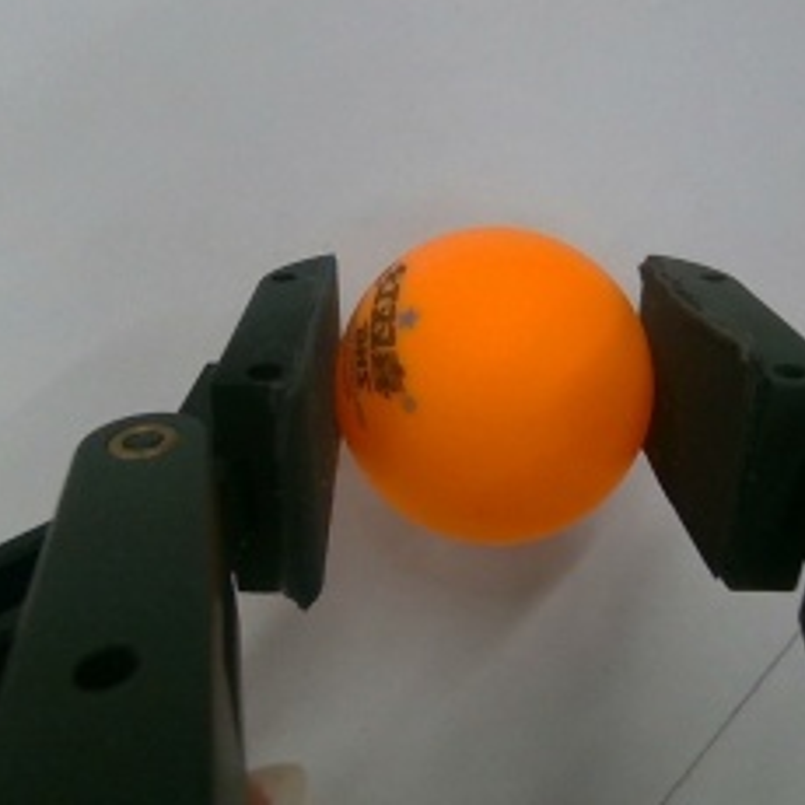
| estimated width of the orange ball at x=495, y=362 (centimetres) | 3.8 |
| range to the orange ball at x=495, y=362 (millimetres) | 84 |
